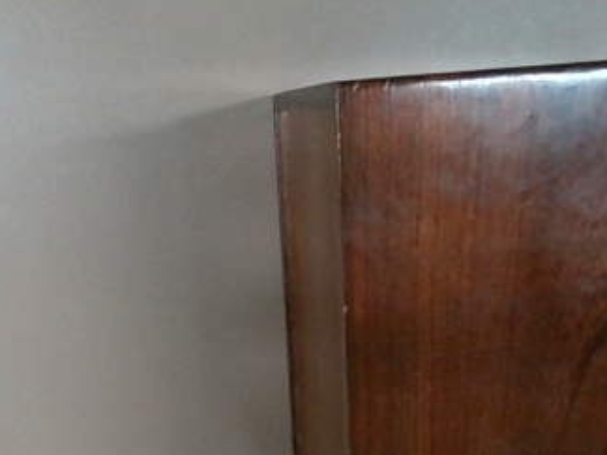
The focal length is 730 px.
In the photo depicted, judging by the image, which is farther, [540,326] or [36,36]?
[36,36]

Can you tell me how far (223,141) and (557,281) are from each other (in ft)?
0.896

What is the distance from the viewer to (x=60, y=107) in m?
0.540

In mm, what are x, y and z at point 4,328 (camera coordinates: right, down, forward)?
(-240, 81, 554)

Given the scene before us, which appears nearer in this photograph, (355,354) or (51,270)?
(355,354)

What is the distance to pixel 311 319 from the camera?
1.574 ft

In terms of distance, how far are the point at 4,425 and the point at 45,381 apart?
0.054 metres

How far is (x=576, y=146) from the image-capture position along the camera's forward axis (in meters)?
0.389

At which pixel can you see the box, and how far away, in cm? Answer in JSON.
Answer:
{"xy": [547, 358], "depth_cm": 40.4}

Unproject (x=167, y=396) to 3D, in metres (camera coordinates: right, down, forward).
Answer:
(-0.113, 0.140, 0.587)

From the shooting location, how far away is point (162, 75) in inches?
21.69

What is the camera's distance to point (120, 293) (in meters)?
0.568

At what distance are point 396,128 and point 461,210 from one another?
0.054 metres

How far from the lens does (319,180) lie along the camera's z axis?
1.377 ft

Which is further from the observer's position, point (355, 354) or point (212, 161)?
point (212, 161)

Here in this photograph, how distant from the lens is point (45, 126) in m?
0.540

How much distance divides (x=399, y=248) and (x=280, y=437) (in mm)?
293

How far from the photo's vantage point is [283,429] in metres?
0.609
